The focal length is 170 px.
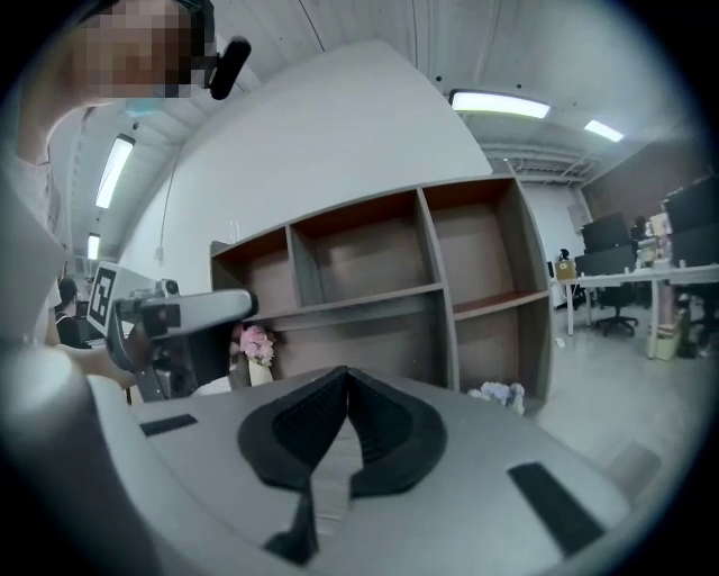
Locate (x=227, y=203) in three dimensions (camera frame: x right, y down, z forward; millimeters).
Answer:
(-574, -399, 648)

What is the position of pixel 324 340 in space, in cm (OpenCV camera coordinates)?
(-7.9, 15.8, 50.2)

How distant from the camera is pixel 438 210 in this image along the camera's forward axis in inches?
16.48

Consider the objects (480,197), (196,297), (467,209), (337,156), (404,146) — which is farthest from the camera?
(337,156)

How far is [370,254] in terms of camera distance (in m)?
0.469

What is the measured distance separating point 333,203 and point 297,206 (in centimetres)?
13.4

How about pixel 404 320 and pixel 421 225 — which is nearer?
pixel 421 225

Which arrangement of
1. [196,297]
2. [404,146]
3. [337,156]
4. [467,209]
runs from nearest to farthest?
[196,297] → [467,209] → [404,146] → [337,156]

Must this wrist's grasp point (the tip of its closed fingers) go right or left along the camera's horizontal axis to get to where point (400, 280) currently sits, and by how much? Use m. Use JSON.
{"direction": "right", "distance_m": 0.142}

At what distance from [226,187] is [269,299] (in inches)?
25.48

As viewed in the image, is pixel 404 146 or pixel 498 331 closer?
pixel 498 331

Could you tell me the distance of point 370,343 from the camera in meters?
0.467

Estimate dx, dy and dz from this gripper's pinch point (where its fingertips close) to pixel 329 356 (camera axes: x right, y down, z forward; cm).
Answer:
(-5.6, 15.4, 39.1)

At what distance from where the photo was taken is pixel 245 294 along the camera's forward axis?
0.130m

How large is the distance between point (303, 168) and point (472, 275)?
2.187 feet

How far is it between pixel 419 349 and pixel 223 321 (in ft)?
1.474

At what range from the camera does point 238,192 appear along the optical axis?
24.83 inches

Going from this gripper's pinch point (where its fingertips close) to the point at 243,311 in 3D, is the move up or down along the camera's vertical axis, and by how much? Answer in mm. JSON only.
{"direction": "up", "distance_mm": 34}

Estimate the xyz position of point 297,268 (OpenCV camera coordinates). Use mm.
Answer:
(-124, -46, 386)

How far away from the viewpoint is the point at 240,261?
54.8 cm

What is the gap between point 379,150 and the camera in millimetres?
484

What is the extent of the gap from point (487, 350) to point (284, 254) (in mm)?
674

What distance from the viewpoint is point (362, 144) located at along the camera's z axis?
49.9 centimetres

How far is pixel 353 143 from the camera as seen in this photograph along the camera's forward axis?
50.7 cm

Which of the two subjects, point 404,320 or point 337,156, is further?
point 337,156

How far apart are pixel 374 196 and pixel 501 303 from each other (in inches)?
13.48

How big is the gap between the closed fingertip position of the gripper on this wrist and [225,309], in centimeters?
10.1
